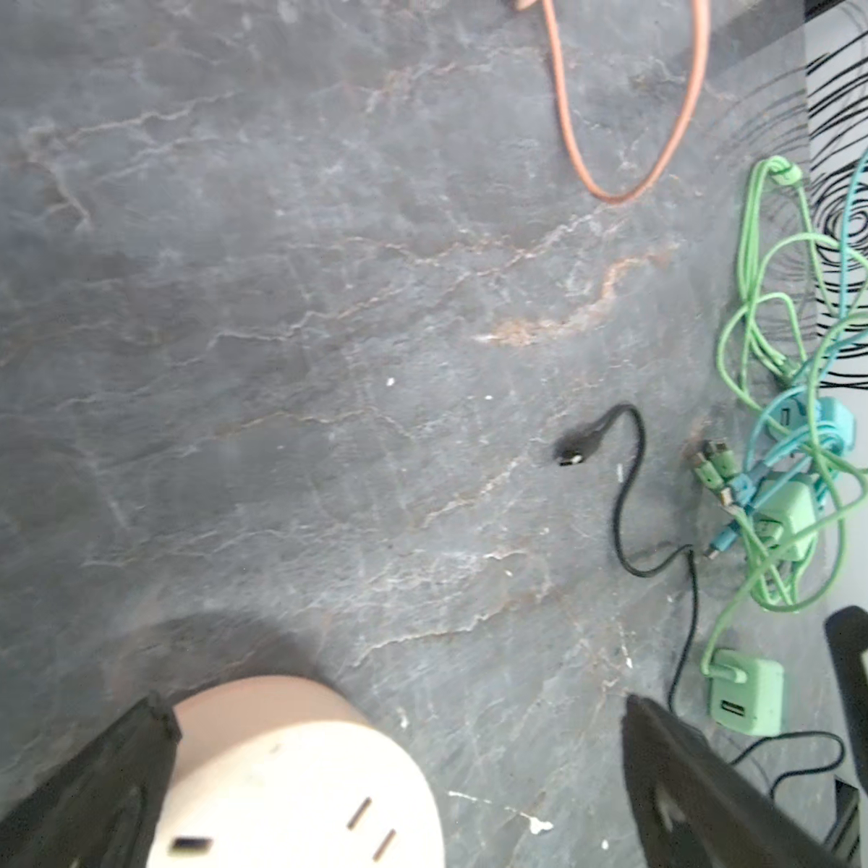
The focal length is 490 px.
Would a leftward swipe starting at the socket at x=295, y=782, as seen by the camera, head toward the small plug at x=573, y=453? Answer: no
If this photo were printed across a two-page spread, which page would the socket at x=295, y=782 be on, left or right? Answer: left
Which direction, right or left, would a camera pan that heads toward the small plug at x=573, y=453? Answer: right
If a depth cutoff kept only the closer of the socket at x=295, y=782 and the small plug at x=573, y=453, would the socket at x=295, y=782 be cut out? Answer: no
